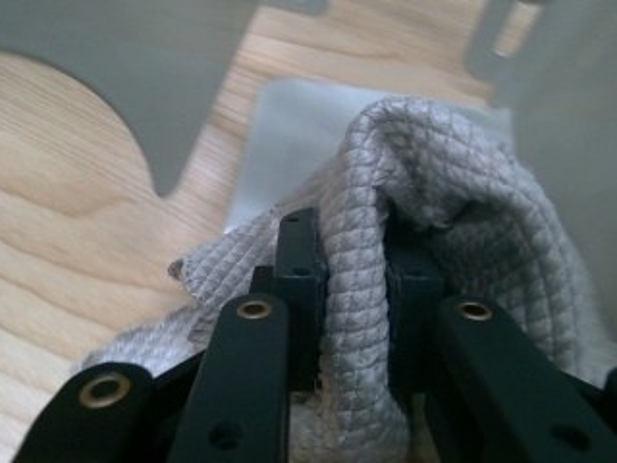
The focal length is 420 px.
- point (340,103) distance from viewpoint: 14 centimeters
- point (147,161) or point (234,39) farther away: point (234,39)
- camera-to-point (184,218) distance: 12 centimeters
